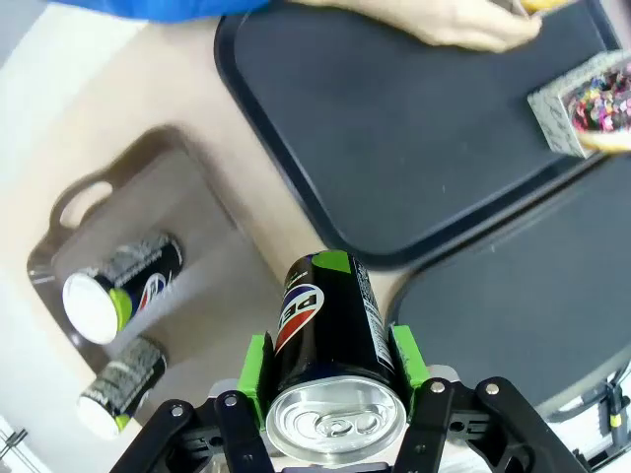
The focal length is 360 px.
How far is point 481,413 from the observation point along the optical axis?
91 mm

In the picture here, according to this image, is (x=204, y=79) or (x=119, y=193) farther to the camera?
(x=119, y=193)

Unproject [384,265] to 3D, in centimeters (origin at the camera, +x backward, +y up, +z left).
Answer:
(-30.0, -2.1, -5.9)

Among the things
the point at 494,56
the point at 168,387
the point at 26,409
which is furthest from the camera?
the point at 26,409

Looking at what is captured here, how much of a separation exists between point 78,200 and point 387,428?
0.356m

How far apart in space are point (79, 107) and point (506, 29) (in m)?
0.382

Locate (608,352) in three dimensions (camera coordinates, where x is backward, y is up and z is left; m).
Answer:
(-0.314, -0.135, -0.358)

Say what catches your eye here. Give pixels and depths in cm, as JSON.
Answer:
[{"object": "can", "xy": [327, 330], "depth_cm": 12.4}]

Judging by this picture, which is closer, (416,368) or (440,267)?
(416,368)

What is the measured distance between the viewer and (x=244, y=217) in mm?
305

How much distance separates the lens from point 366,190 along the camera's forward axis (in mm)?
286

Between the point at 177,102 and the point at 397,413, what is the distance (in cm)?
28.6

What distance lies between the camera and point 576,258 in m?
0.284

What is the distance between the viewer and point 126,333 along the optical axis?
1.183 ft

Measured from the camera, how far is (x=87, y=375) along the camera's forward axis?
15.87 inches

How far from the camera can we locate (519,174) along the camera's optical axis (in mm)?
267

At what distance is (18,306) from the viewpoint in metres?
0.384

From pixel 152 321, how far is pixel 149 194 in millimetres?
138
